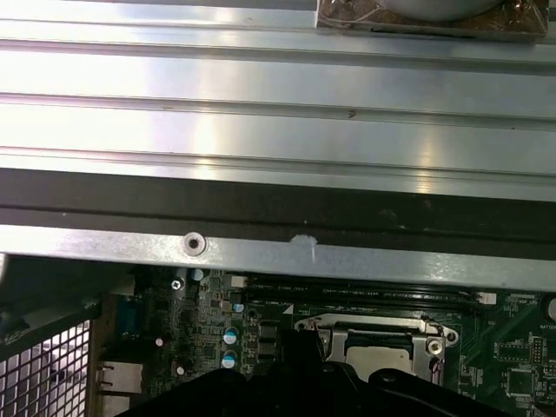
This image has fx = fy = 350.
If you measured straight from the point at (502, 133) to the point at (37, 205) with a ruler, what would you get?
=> My estimate is 28.1 centimeters.
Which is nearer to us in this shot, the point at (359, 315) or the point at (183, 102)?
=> Looks like the point at (359, 315).
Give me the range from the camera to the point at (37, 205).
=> The point at (37, 205) sits about 7.3 centimeters away.
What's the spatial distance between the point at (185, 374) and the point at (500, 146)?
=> Somewhere around 26.7 centimeters.
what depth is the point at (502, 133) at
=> Close to 24.6 centimeters.
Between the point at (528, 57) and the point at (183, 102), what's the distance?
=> Roughly 25.2 centimeters in a straight line.
